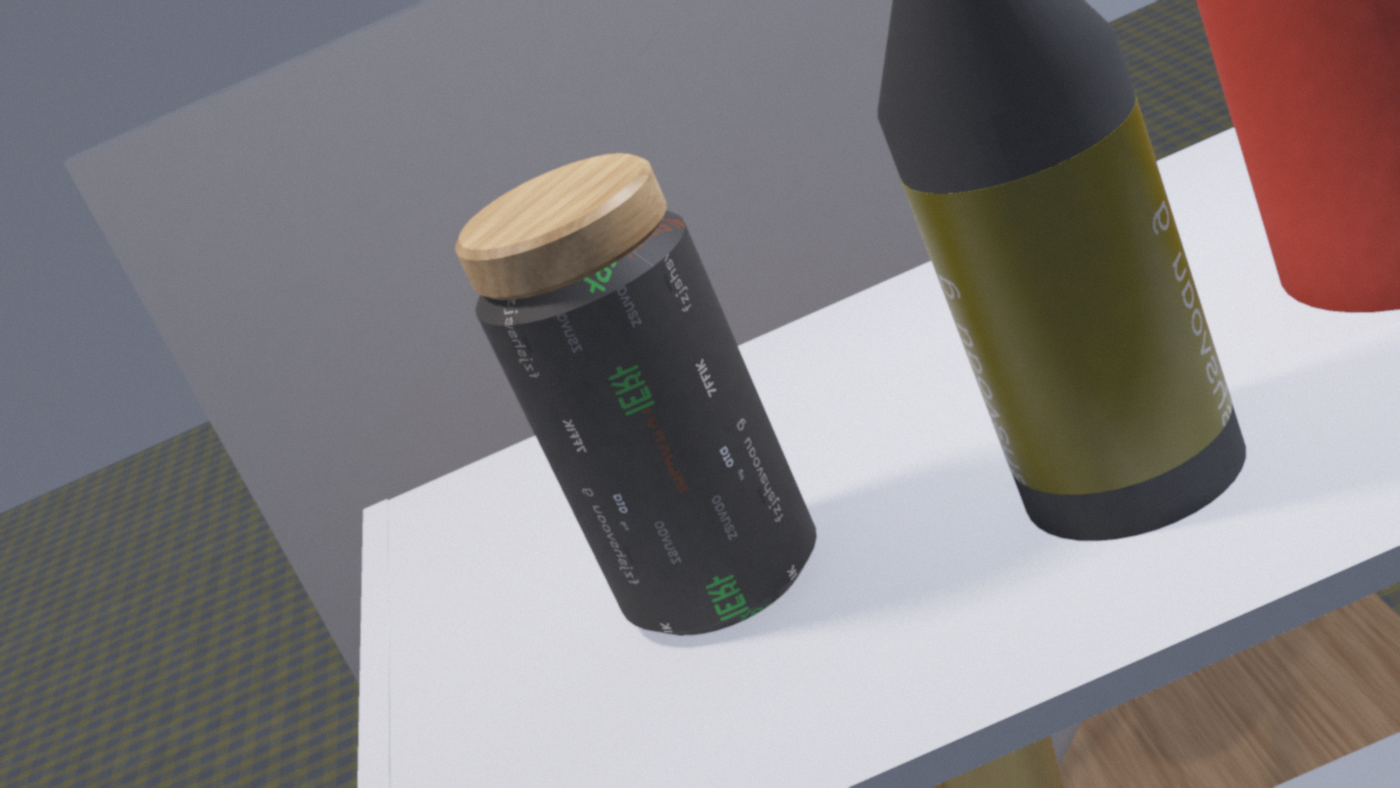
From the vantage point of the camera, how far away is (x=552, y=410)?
506mm

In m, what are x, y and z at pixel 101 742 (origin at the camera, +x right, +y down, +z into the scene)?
(-1.174, 0.683, 3.773)

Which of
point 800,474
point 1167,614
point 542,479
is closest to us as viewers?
point 1167,614

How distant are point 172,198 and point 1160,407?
134.4 centimetres

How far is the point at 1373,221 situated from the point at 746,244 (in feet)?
4.134

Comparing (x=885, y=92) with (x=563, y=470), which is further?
(x=563, y=470)

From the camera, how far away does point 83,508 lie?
16.440ft

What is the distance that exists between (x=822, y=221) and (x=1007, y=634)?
1324 mm

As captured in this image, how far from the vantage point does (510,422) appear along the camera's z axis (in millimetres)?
1808

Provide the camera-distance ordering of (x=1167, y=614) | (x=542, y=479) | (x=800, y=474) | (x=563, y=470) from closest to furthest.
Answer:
(x=1167, y=614)
(x=563, y=470)
(x=800, y=474)
(x=542, y=479)

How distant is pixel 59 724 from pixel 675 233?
372.3 cm

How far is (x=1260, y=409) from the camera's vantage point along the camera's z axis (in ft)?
1.727

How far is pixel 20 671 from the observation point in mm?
4235

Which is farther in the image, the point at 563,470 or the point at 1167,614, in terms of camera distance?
the point at 563,470

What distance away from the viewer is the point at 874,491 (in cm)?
57.0

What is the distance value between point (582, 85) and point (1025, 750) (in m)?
0.934

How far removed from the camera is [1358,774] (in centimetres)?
80.3

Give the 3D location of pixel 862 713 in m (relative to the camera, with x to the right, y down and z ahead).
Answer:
(0.040, 0.079, 0.474)

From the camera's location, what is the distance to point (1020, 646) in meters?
0.473

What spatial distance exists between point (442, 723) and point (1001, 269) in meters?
0.209

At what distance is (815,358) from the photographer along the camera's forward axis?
0.670 metres

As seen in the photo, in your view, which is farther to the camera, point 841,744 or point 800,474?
point 800,474

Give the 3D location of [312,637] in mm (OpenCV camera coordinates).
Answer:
(-769, 483, 3816)
